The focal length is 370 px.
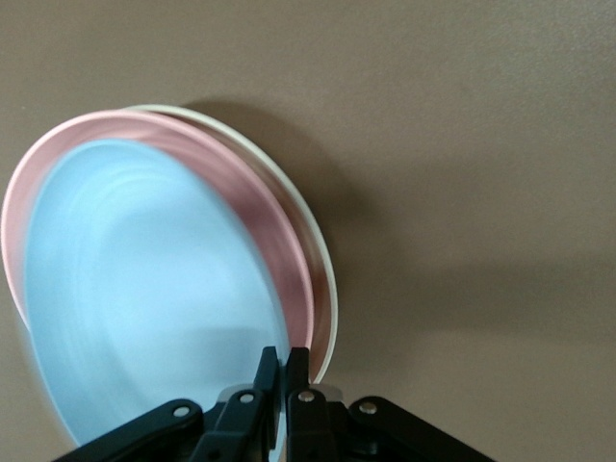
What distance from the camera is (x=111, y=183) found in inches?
7.66

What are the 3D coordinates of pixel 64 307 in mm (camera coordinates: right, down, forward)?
(-156, 48, 234)

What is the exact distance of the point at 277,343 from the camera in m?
0.17

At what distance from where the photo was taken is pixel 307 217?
7.15 inches

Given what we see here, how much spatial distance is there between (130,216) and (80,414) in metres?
0.13

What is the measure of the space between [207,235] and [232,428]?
11.0 centimetres

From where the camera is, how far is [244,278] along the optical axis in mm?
186

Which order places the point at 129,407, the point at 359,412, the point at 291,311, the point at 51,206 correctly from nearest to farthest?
the point at 359,412 → the point at 291,311 → the point at 51,206 → the point at 129,407

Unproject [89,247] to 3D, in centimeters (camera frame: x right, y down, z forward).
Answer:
(-13.4, 0.9, 22.4)

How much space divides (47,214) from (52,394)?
0.11 metres

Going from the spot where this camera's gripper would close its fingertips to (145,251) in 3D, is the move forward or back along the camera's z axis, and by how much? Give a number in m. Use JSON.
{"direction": "forward", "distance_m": 0.050}

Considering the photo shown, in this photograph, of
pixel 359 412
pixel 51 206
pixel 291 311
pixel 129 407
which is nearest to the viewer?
pixel 359 412

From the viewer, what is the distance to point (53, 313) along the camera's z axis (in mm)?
233

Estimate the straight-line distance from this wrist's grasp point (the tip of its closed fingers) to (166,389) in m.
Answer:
0.10

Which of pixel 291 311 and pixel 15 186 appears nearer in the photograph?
pixel 291 311

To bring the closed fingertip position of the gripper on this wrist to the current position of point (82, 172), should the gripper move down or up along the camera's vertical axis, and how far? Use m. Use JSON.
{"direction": "up", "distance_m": 0.091}

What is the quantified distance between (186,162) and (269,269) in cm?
6.8

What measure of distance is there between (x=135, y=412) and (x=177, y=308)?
7.5 centimetres

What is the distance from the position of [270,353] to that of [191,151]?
0.11 m

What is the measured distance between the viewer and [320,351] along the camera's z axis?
0.20 meters

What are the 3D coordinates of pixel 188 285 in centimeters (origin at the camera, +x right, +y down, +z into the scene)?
(-6.9, 3.0, 20.9)

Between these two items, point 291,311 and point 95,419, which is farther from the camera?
point 95,419

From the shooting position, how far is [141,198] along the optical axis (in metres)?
0.19

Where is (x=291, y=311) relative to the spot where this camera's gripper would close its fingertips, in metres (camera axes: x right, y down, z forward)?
(0.002, -0.023, 0.011)

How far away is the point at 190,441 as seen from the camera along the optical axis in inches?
4.14

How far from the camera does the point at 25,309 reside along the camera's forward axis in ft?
0.75
